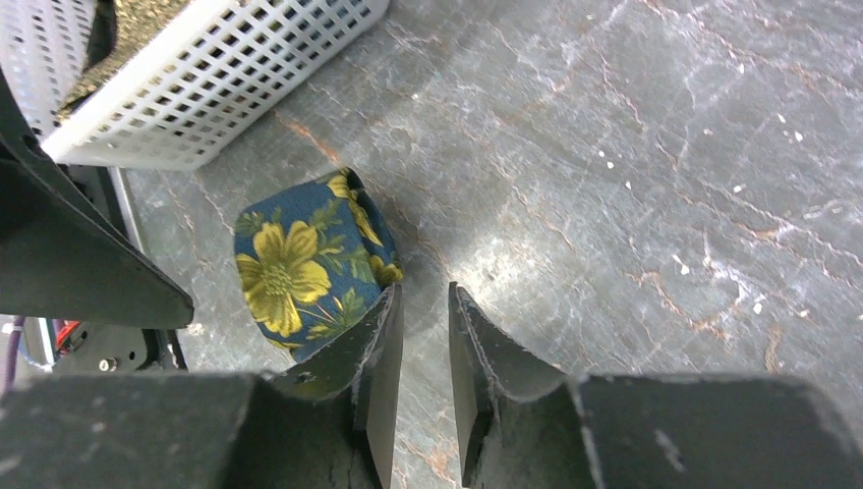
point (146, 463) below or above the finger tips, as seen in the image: Below.
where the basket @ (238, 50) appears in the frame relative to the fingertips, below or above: Above.
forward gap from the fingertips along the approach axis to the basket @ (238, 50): 149 millimetres.
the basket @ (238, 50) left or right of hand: Left.
